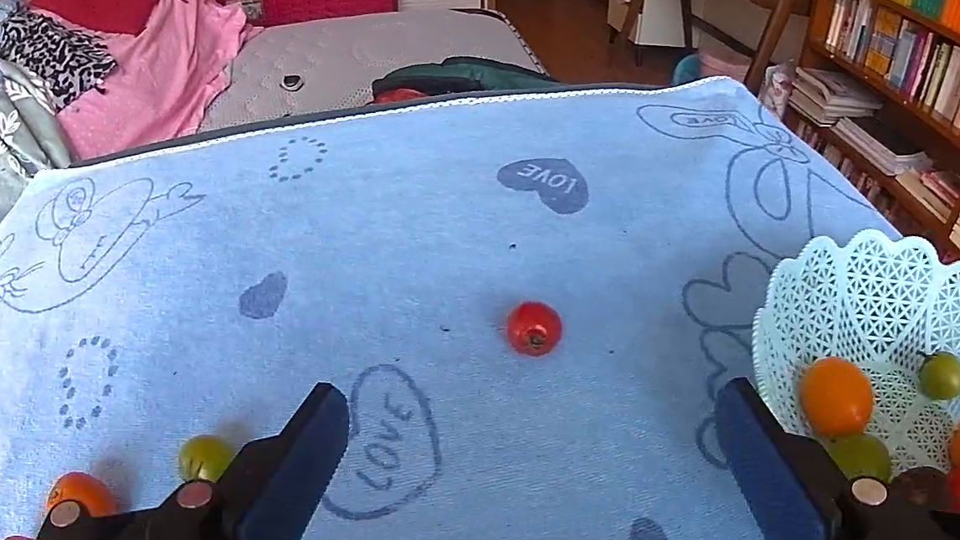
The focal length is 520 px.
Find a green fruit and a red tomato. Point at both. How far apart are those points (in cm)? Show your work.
Green fruit: pixel (204, 455), depth ~ 17.4 cm
Red tomato: pixel (535, 327), depth ~ 25.3 cm
Offset across the image ~ 15.0 cm
Depth offset = 25.3 - 17.4 = 7.9 cm
Straight-line distance = sqrt(offset across the image**2 + depth offset**2) = sqrt(15.0**2 + 7.9**2) = 17.0 cm
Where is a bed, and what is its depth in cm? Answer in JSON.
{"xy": [336, 62], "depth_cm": 151.3}
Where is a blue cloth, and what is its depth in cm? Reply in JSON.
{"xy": [403, 213], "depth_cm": 34.9}
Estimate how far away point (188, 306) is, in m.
0.263
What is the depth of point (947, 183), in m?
1.122
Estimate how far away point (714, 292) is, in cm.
30.3
